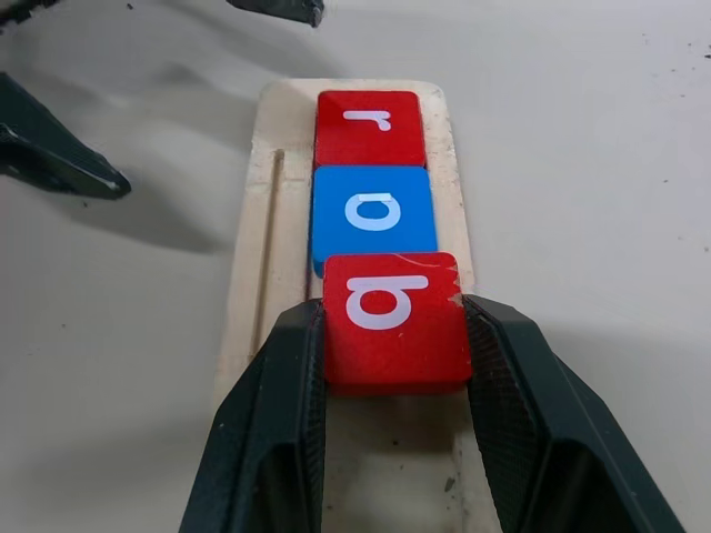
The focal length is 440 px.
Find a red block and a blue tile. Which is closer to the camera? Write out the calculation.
Red block: pixel (396, 321), depth ≈ 9.2 cm
Blue tile: pixel (371, 210), depth ≈ 11.8 cm
Compare the depths: 9.2 < 11.8
Closer to the camera: red block
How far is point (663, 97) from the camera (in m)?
0.158
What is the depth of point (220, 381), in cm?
10.0
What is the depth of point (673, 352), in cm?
10.9
